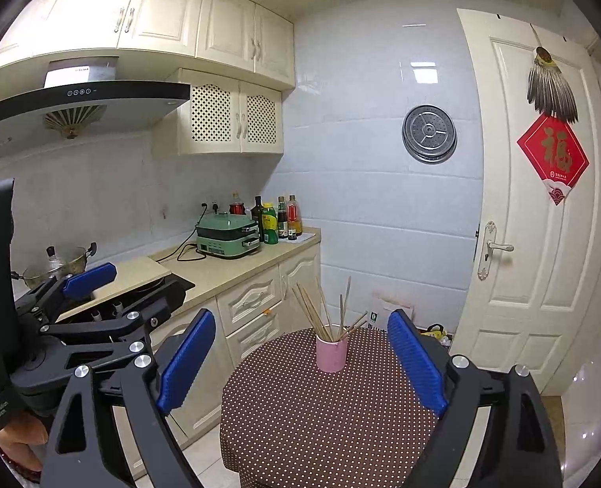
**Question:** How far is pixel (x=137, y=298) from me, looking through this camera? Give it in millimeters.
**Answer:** About 767 mm.

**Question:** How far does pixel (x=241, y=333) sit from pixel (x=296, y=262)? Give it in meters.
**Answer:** About 0.497 m.

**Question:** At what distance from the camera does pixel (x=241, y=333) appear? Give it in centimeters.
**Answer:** About 103.9 cm.

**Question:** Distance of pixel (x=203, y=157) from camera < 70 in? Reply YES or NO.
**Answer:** YES.

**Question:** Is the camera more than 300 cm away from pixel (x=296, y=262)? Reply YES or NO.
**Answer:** NO.

